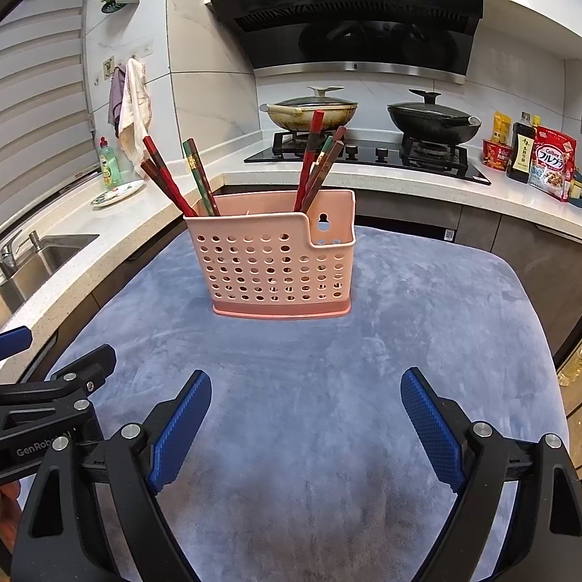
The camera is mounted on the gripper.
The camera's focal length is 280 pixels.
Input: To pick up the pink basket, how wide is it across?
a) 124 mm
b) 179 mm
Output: b)
